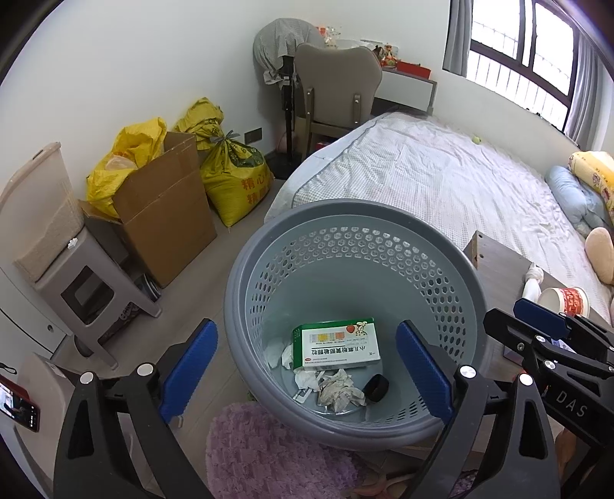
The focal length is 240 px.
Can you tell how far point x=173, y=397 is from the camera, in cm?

Point x=173, y=397 sits about 6.1 cm away.

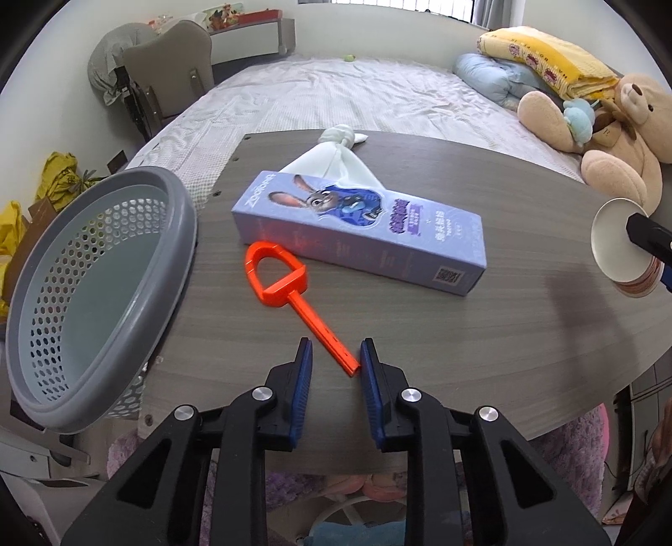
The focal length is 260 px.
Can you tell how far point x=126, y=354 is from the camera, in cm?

Point x=126, y=354 sits about 10.1 cm away.

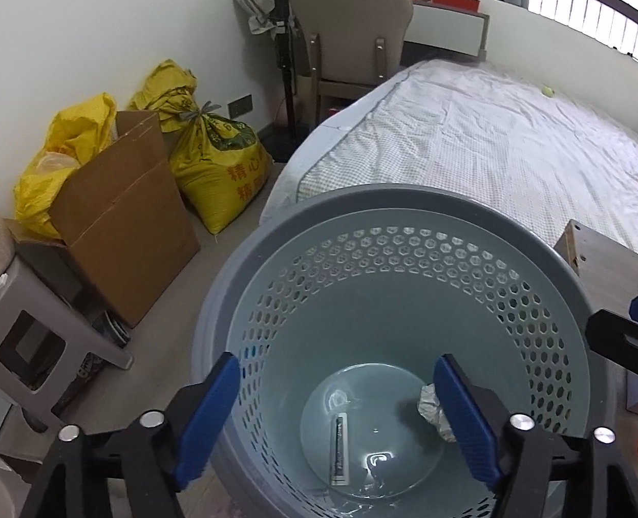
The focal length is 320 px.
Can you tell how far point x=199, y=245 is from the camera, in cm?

Point x=199, y=245 sits about 110.6 cm away.

